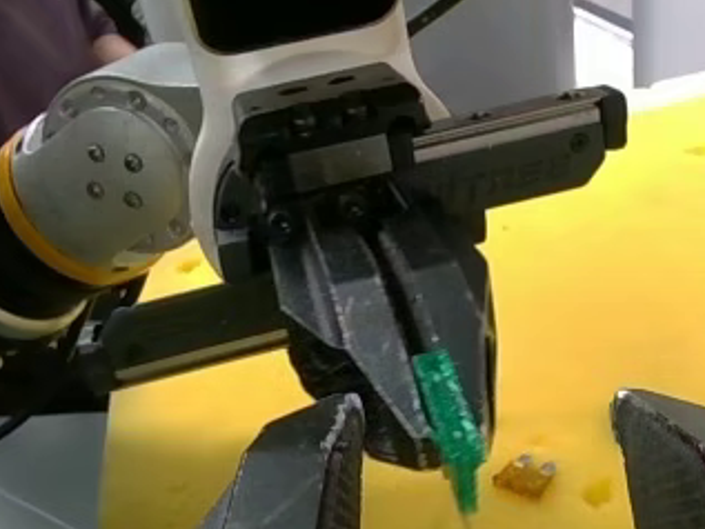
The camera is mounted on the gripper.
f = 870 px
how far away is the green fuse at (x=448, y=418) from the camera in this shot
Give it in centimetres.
10.9
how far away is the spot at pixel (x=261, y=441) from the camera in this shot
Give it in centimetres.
8.2
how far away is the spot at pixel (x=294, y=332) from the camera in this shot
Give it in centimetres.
14.8
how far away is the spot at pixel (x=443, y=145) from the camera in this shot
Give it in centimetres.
16.6
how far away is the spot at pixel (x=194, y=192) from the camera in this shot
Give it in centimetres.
19.2
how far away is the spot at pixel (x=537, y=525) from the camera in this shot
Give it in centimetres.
28.9
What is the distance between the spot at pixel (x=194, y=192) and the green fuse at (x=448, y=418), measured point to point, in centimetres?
10.1
